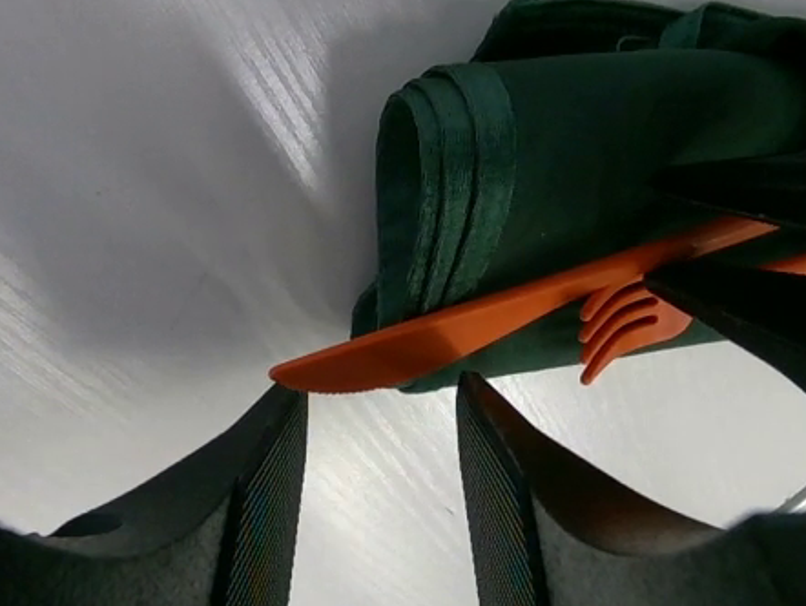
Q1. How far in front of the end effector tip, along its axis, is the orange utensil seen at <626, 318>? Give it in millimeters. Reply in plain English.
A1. Only counting the approach direction, the orange utensil seen at <626, 318> is forward of the fingertip plane by 16 millimeters.

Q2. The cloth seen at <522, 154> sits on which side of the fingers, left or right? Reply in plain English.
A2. The cloth seen at <522, 154> is positioned to the gripper's right.

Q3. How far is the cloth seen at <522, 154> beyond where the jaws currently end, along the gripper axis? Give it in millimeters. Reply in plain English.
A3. To be level with the cloth seen at <522, 154>, the gripper must still advance 18 millimeters.

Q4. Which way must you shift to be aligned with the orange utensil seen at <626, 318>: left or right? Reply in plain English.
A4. The side of the gripper that the orange utensil seen at <626, 318> is on is the right.

